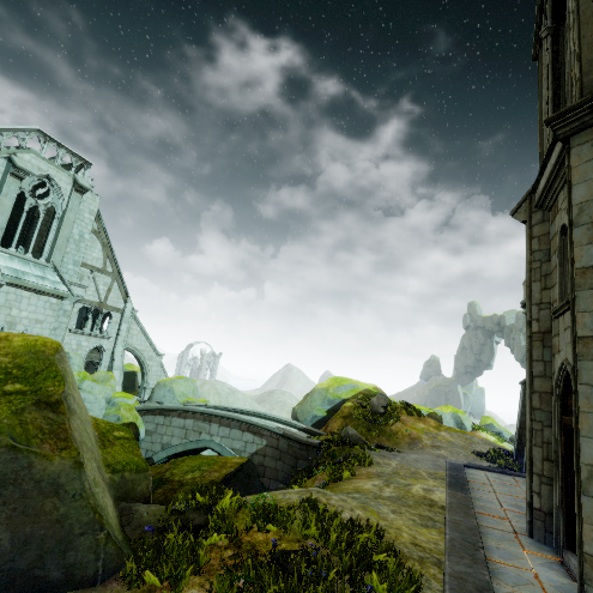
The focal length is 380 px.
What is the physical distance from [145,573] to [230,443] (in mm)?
15289

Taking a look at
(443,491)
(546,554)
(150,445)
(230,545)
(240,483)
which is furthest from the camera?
(150,445)

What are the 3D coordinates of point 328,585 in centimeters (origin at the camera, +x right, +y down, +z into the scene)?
(46, 396, 543)

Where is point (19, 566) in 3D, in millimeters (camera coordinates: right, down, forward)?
(-3713, 3621, 5515)

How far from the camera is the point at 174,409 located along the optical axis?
22065 millimetres

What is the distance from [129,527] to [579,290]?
9.03 metres

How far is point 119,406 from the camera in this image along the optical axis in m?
22.4

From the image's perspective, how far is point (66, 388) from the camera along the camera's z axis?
25.6 feet

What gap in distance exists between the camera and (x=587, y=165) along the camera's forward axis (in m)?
6.71

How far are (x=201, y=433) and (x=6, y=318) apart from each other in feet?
35.7

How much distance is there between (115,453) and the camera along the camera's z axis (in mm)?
8828

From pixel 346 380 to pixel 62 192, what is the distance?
69.6ft

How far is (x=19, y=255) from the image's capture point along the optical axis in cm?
1948

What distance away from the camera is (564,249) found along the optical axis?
8.80 meters

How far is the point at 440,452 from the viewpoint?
19915 millimetres

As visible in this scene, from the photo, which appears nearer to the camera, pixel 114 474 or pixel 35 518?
pixel 35 518

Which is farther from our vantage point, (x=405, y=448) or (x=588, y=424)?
(x=405, y=448)

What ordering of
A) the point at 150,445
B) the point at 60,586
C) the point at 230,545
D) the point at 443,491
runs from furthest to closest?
the point at 150,445 → the point at 443,491 → the point at 230,545 → the point at 60,586

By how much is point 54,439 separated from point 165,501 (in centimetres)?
368

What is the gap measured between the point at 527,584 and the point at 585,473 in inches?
93.4

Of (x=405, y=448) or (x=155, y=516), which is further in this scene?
(x=405, y=448)

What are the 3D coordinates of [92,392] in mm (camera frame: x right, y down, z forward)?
(-11190, 5240, 22019)

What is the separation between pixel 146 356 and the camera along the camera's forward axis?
3275 centimetres
